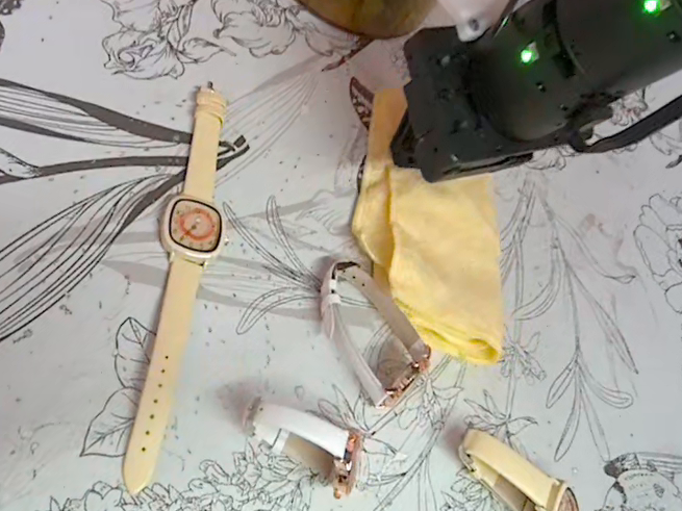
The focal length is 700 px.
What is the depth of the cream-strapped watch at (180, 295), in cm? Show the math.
Actual size ≈ 21.0 cm
Edges: (151, 480), (214, 91)
Size in pixels = √((214 − 151)² + (480 − 91)²) = 394 px
Depth = focal length × actual size / size in pixels = 700 × 21.0 / 394 = 37.3 cm
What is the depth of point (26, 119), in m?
0.369
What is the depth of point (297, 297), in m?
0.386
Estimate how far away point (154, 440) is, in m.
0.318
